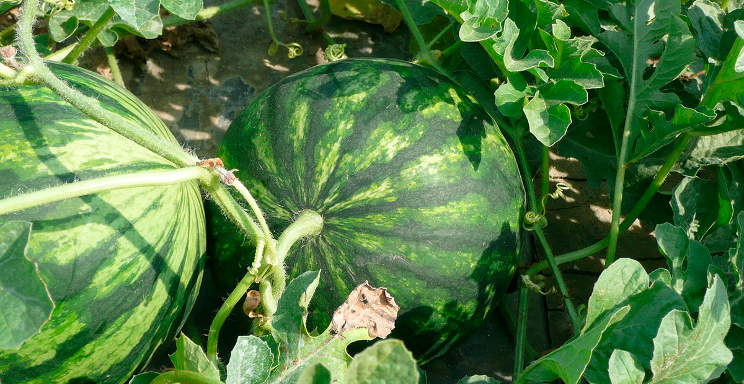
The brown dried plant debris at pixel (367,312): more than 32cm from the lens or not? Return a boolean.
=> true
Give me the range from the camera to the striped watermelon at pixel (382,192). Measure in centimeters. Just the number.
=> 79.6
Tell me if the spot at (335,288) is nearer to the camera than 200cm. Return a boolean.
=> true
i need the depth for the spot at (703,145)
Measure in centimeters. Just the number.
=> 91.9
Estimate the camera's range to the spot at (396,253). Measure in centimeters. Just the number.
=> 79.5
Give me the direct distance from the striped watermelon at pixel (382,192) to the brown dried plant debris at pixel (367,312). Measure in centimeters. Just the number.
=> 9.5
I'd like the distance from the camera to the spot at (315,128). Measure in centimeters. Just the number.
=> 81.6
